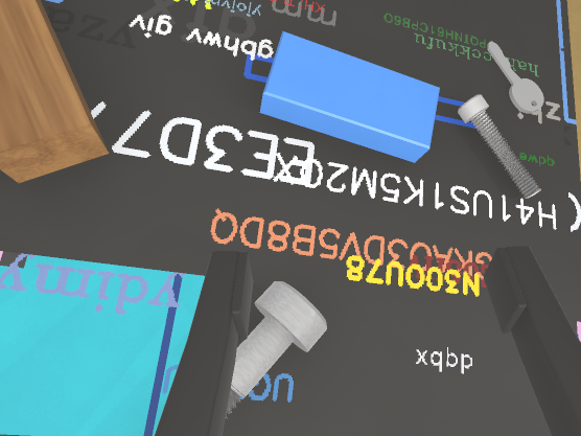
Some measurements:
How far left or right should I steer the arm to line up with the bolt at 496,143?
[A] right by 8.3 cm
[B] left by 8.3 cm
A
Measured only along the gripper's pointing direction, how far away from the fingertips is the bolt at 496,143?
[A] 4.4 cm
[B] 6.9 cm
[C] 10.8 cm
C
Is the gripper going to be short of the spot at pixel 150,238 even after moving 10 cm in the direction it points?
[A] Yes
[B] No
B
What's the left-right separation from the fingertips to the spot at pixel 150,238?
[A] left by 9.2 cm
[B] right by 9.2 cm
A
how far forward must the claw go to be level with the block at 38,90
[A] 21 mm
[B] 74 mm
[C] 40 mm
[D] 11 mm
B
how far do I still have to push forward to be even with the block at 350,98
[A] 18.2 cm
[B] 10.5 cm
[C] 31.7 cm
B
